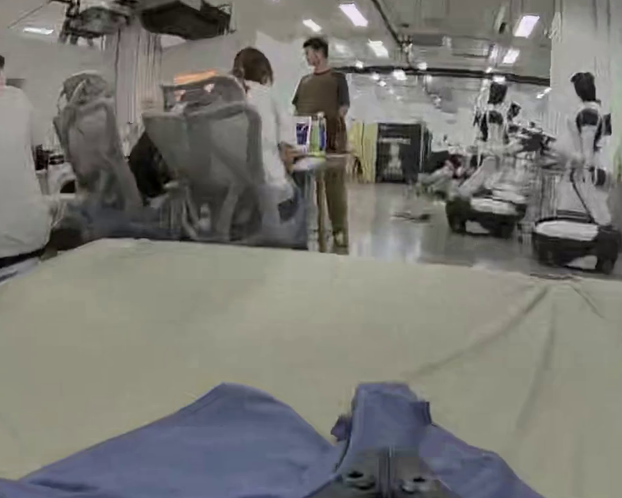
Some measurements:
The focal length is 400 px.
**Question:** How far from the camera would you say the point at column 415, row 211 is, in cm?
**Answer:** about 451.0 centimeters

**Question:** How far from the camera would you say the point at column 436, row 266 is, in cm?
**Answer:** about 101.4 centimeters

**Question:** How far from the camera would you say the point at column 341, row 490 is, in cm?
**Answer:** about 8.2 centimeters

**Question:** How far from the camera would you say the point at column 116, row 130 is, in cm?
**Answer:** about 148.8 centimeters

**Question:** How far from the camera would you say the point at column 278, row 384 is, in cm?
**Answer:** about 50.6 centimeters

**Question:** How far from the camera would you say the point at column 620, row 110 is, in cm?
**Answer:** about 250.4 centimeters

